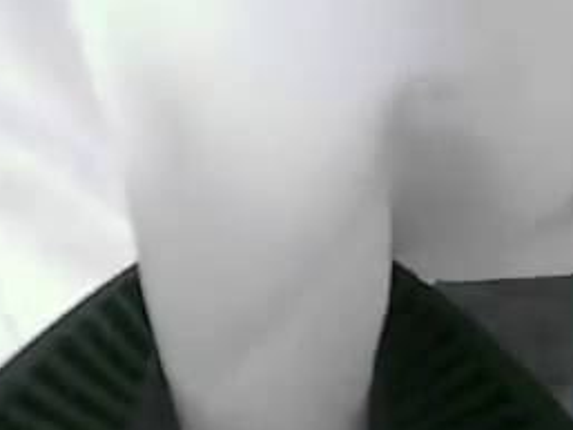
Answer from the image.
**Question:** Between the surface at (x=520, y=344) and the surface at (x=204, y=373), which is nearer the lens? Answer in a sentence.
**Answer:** The surface at (x=204, y=373) sits closer.

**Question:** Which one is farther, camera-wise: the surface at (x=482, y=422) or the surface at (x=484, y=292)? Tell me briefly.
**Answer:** The surface at (x=484, y=292), by depth.

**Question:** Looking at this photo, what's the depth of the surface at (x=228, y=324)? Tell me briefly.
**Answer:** About 11.8 centimetres from the camera.

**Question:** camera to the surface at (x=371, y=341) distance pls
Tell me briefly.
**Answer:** Depth: 11.8 centimetres.

